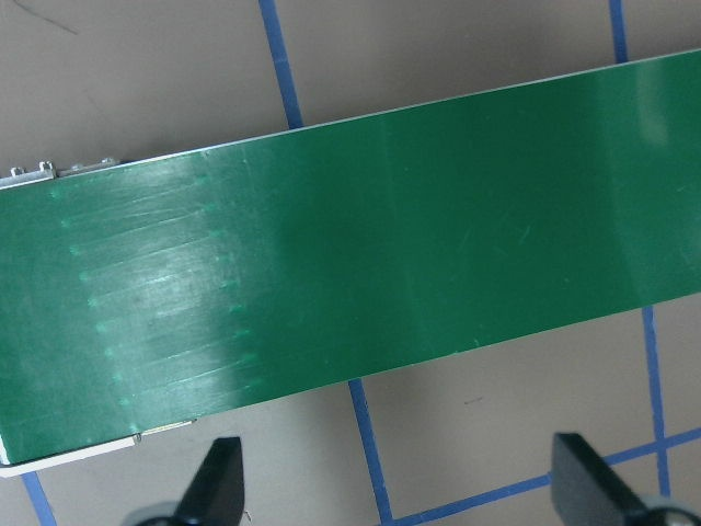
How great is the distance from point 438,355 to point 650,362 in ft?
0.720

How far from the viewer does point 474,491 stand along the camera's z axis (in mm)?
412

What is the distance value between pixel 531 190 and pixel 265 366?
0.626 feet

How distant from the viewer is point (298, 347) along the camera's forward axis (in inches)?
11.77

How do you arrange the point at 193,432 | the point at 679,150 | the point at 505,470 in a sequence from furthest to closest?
the point at 505,470 > the point at 193,432 > the point at 679,150

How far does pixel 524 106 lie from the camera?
11.74 inches

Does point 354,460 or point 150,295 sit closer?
point 150,295

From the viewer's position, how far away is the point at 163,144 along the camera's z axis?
1.106 ft

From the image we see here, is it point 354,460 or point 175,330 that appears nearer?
point 175,330

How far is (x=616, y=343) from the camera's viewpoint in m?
0.408

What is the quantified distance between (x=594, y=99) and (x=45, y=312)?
0.339 m

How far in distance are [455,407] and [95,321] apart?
10.38 inches

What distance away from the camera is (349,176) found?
0.953 feet

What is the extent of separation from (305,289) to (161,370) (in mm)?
94

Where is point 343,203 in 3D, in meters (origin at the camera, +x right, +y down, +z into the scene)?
(-0.008, -0.033, 0.292)

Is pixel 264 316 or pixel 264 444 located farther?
pixel 264 444

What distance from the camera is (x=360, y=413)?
388mm

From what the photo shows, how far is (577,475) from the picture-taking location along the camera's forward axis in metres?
0.127

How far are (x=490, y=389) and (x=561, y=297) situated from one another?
4.61 inches

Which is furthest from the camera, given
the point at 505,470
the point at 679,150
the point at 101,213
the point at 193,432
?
the point at 505,470

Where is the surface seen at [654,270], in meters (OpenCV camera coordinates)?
(0.190, 0.006, 0.322)

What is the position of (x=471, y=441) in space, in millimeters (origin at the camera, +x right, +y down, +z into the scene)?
(92, 145, 404)

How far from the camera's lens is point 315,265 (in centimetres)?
29.5
